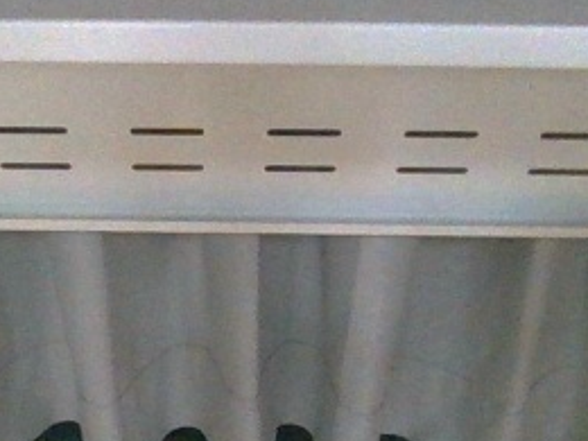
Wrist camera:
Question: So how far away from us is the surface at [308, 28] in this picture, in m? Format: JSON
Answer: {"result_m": 0.367}

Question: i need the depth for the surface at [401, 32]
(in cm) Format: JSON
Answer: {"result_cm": 37.5}

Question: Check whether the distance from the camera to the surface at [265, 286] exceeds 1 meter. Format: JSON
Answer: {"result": false}

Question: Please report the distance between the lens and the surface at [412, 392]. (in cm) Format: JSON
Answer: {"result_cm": 80.0}

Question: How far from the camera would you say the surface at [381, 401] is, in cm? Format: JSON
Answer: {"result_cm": 73.4}

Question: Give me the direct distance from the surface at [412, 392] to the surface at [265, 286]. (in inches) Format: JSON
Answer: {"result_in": 7.2}

